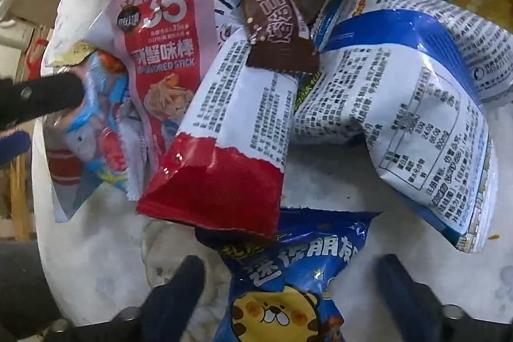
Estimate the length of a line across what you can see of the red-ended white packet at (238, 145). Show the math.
Physical size ~ 3.6 cm
Opposite edges: (184, 116), (283, 169)
Size in the image = sqrt((283 - 184)**2 + (169 - 116)**2) = 112 px
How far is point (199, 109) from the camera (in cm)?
8.1
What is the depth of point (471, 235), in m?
0.07
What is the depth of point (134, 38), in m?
0.09
